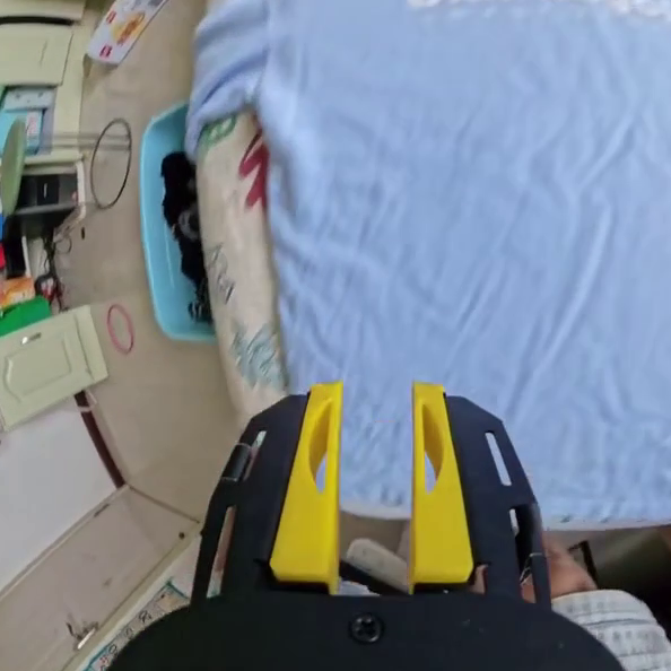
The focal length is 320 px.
Input: How far is the surface at x=402, y=162 from where the picture was taken, in cm?
Output: 28.6
Input: Am I right that the surface at x=144, y=332 is closer to the camera than the surface at x=189, y=516, or not?
Output: yep
Input: Between the surface at x=586, y=195 and the surface at x=147, y=425, which is further from where the shot was taken?
Output: surface at x=147, y=425
Input: Determine whether the surface at x=170, y=254 is positioned farther from the camera than the surface at x=294, y=118.
Output: yep
Input: Length of the straight line joining the surface at x=170, y=254 and the surface at x=189, y=516, in cm?
Output: 194.3
